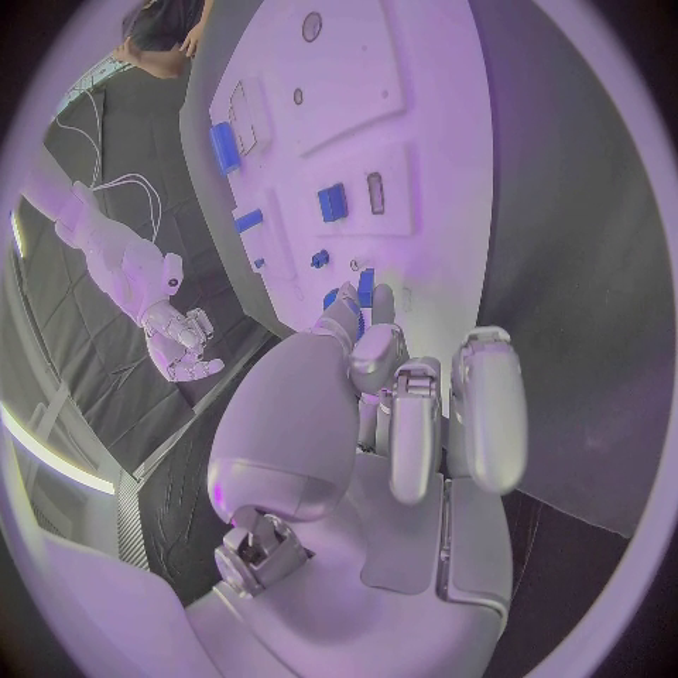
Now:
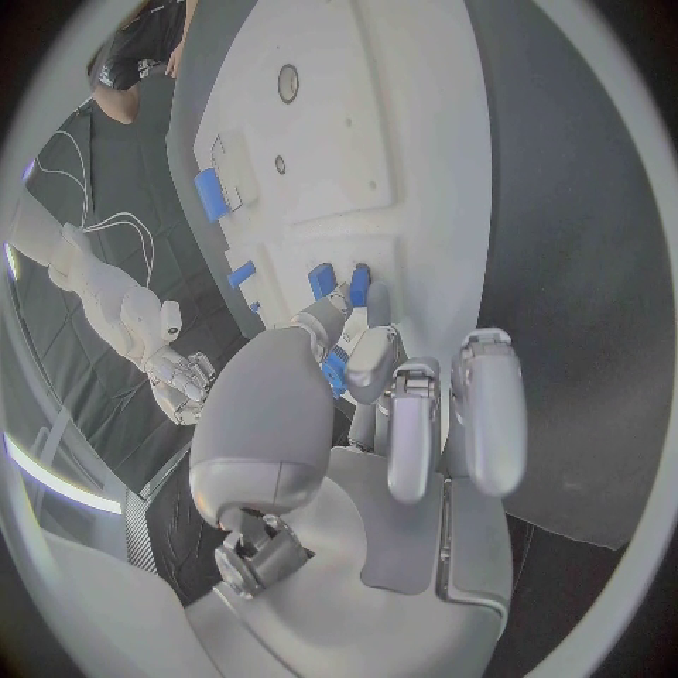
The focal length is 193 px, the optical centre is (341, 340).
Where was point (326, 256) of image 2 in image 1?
[336, 178]
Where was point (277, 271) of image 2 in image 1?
[285, 216]
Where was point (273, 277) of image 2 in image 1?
[280, 223]
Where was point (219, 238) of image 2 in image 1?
[227, 198]
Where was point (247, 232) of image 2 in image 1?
[257, 181]
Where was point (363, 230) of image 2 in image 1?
[375, 144]
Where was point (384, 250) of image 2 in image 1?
[395, 154]
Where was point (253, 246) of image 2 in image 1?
[262, 192]
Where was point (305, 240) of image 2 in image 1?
[317, 169]
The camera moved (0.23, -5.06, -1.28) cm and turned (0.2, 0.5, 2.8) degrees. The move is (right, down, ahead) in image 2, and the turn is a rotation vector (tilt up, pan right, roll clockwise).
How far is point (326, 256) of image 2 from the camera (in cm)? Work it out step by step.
In image 1: (336, 178)
Lens distortion: too large to triangulate
Estimated depth ≈ 14.8 cm
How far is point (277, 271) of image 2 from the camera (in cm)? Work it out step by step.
In image 1: (285, 216)
Lens distortion: too large to triangulate
Estimated depth ≈ 23.2 cm
